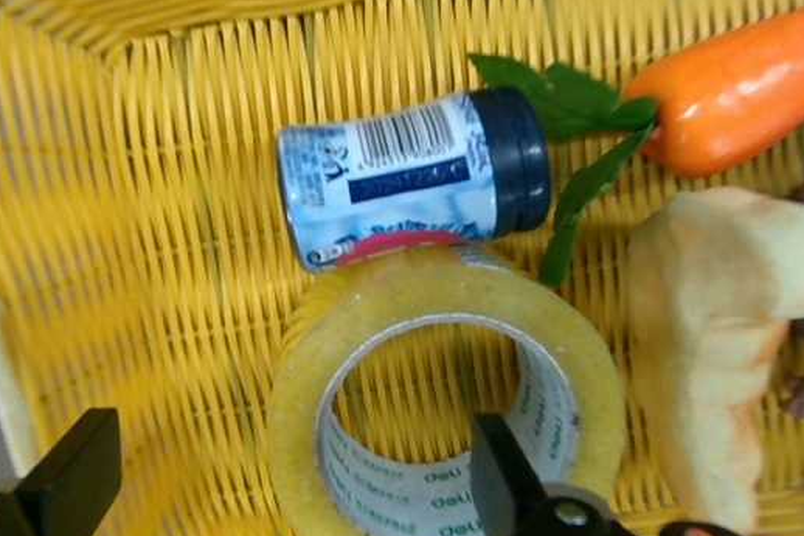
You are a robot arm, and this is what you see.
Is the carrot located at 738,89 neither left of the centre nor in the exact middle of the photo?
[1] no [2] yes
2
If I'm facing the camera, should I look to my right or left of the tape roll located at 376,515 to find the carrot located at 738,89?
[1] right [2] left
2
